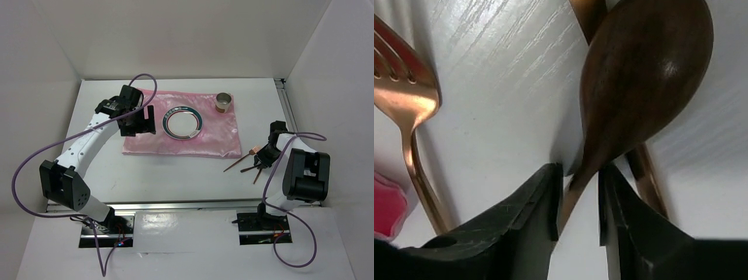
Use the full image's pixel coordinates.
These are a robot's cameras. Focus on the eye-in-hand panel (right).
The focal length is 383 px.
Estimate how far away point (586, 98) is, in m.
0.114
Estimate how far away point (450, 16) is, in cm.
10.9
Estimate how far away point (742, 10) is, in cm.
9.9
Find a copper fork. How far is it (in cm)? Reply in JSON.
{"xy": [396, 79], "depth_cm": 12.6}
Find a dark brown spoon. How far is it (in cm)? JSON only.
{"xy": [649, 68], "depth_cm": 10.1}
